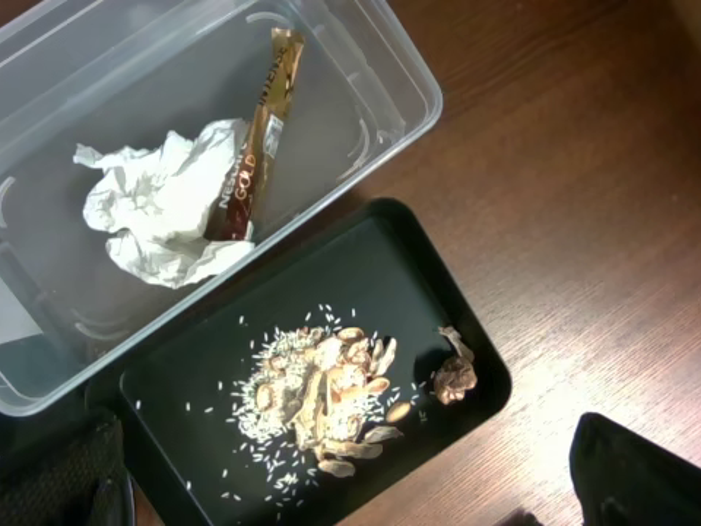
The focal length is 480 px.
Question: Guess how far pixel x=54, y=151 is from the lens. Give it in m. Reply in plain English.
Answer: Relative to the camera, pixel x=54, y=151 sits at a depth of 0.360 meters.

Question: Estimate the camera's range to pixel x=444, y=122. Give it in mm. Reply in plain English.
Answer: The camera is separated from pixel x=444, y=122 by 404 millimeters.

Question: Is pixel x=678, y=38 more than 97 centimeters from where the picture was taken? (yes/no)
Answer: No.

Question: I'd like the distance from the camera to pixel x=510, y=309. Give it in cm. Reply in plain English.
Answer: Looking through the camera, pixel x=510, y=309 is about 40.8 centimeters away.

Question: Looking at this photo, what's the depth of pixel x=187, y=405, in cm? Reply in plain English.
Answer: The range from the camera to pixel x=187, y=405 is 37.0 centimeters.

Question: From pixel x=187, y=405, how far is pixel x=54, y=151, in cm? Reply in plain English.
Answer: The vector from pixel x=187, y=405 to pixel x=54, y=151 has a length of 22.2 centimeters.

